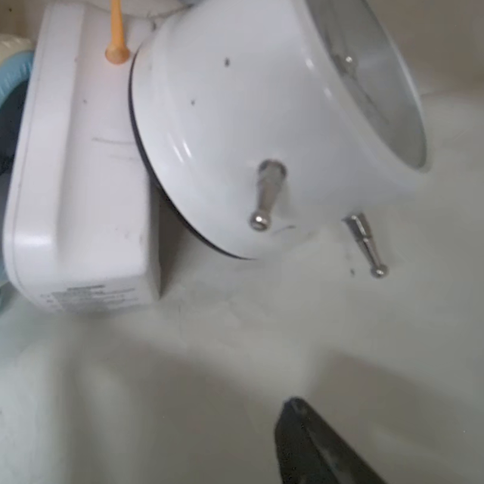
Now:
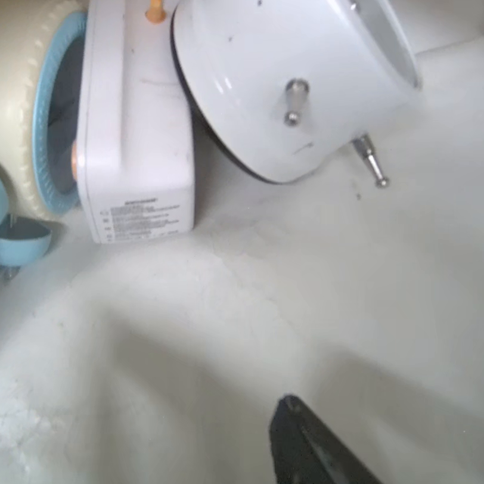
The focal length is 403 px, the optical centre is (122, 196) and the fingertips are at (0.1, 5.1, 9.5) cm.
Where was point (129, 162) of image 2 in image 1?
[68, 246]
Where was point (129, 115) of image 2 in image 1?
[74, 185]
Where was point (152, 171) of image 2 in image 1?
[97, 257]
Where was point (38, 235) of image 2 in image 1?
out of view
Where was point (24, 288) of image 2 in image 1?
out of view
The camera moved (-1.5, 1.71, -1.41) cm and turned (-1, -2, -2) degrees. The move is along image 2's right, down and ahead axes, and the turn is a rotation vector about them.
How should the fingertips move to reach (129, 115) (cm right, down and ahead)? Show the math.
In image 1: (74, 185)
Lens distortion: small, but non-square pixels can throw off triangulation
Depth: about 14.1 cm
Right of the camera: about 0.2 cm
Down from the camera: about -2.6 cm
From the fingertips = (right, down, depth) - fingertips = (0.2, -2.6, 14.1) - (0.1, 5.1, 9.5) = (0.1, -7.7, 4.6) cm
Between the fingers? no
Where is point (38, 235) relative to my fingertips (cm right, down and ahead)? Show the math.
In image 1: out of view, so can't triangulate
Depth: about 16.2 cm
Right of the camera = (x - centre x) * depth / focal length = (38 - 122) * 16.2 / 403 = -3.4 cm
Down from the camera = (y - centre y) * depth / focal length = (235 - 196) * 16.2 / 403 = 1.6 cm
From the fingertips = (right, down, depth) - fingertips = (-3.4, 1.6, 16.2) - (0.1, 5.1, 9.5) = (-3.5, -3.5, 6.7) cm
Between the fingers? no
